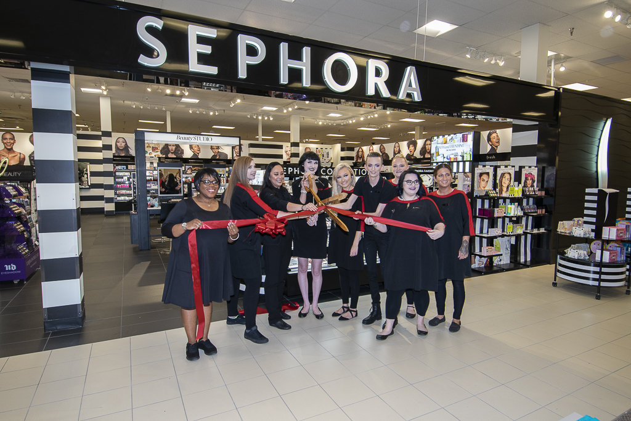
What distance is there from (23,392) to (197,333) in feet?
4.05

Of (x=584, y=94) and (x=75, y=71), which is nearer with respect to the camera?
(x=75, y=71)

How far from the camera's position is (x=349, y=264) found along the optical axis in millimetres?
3639

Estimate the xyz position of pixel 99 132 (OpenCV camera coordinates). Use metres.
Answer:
(-10.16, -3.65, 16.33)

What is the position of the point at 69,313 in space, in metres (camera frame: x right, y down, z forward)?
(-2.55, 1.07, 3.60)

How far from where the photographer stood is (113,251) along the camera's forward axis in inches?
297

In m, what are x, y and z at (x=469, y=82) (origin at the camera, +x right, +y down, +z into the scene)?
(2.33, -1.93, 5.24)

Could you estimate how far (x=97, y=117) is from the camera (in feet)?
50.1

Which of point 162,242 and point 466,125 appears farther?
point 466,125

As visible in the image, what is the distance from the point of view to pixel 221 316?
3.97 meters

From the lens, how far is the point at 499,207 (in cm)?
619

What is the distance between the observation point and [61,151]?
3.48 m

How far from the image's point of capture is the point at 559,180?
6.68 metres

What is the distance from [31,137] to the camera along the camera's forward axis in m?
14.5

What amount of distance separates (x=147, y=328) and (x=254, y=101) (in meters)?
9.48

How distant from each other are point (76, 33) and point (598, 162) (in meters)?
9.09

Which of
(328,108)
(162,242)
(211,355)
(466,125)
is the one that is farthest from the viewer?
(466,125)

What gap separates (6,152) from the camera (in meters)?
10.9

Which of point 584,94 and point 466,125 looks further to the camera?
point 466,125

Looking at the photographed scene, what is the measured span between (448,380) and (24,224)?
6754mm

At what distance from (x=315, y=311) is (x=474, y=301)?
7.06ft

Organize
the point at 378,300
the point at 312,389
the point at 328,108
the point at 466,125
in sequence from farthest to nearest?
1. the point at 466,125
2. the point at 328,108
3. the point at 378,300
4. the point at 312,389

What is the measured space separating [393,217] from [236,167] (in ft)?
5.01
